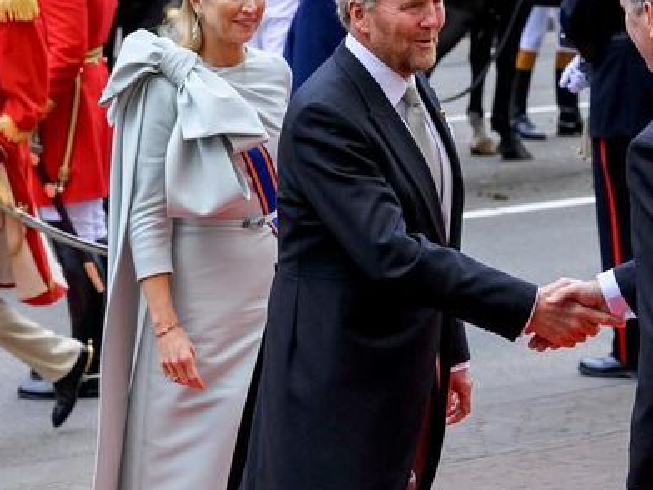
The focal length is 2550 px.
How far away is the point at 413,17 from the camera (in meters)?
5.09

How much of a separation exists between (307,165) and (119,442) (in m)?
1.37

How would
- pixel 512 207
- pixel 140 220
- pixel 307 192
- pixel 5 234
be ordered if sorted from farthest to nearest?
pixel 512 207 > pixel 5 234 > pixel 140 220 > pixel 307 192

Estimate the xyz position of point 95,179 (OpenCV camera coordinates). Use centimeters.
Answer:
(-89, -25, 986)

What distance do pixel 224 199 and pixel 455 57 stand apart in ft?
55.6

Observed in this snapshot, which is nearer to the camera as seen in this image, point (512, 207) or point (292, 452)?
point (292, 452)

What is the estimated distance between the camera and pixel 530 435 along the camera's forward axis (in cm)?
930

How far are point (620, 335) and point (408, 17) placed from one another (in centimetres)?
553

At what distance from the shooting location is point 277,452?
5.13 metres

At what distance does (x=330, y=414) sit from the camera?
504 centimetres

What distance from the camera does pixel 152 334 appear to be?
6.10 m

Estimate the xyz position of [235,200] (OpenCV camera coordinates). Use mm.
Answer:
(-213, -103, 6002)

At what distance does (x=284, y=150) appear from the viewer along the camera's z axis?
5124 millimetres

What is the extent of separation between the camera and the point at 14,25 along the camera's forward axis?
8.82 m

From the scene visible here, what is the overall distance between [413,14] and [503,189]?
394 inches

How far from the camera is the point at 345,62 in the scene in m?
5.11

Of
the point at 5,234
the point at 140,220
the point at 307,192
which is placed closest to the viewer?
the point at 307,192

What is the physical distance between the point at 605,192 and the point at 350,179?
551 centimetres

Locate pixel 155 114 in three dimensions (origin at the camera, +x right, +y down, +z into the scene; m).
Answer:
(-0.40, -0.31, 6.00)

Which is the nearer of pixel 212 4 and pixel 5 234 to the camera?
pixel 212 4

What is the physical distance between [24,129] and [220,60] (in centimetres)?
287

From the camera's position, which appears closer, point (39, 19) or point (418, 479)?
point (418, 479)

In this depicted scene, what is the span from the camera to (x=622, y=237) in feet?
33.9
